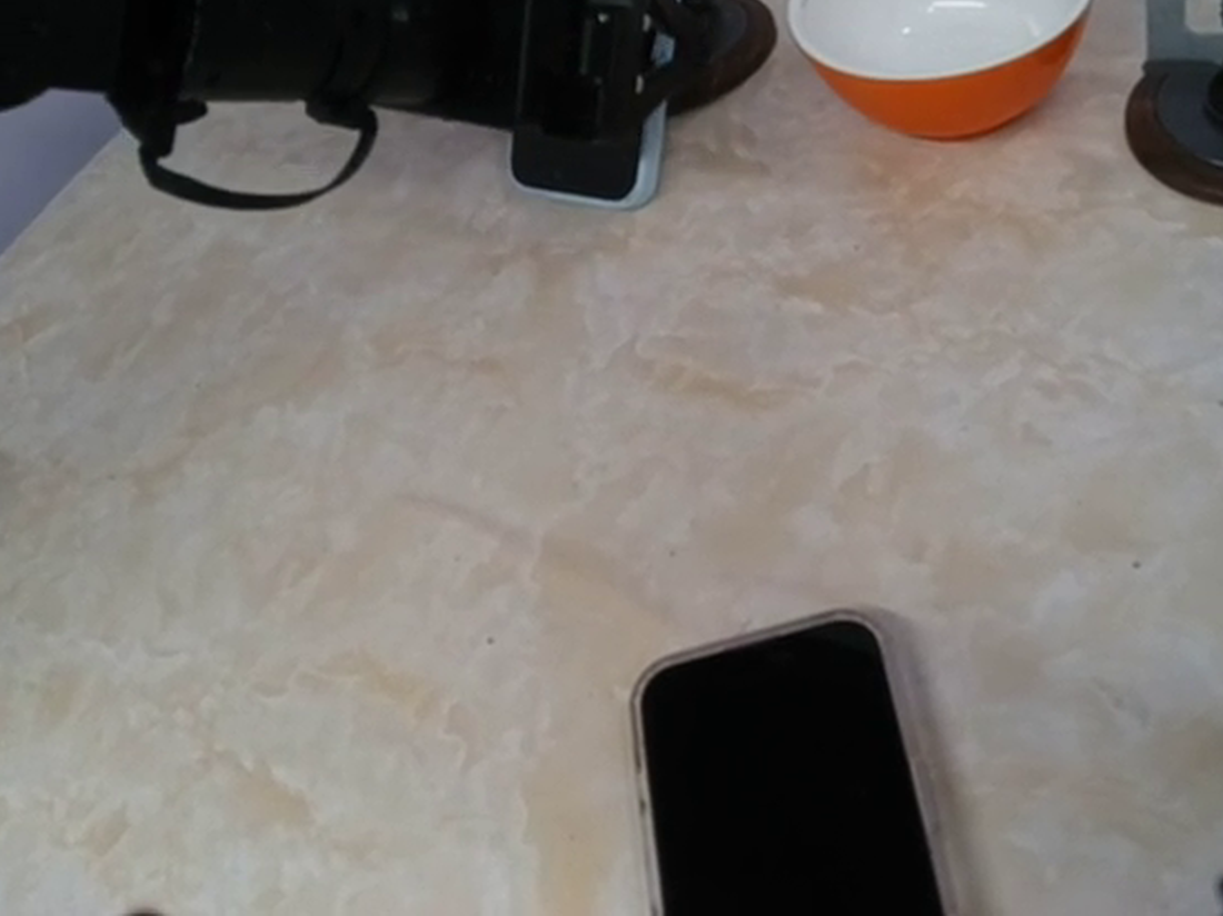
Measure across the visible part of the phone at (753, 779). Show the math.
True span: about 7.4 cm
Edges: (640, 792), (912, 762)
Apparent span = sqrt((912 - 640)^2 + (792 - 762)^2) = 274 px
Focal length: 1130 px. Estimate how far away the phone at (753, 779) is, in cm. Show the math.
Depth = focal length * true span / apparent span = 1130 * 7.4 / 274 = 30.5 cm
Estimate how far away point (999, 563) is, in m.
0.317
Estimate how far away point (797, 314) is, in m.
0.403
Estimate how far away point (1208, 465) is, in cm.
31.5
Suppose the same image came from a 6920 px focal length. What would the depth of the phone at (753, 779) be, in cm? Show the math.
Depth = focal length * true span / apparent span = 6920 * 7.4 / 274 = 186.9 cm
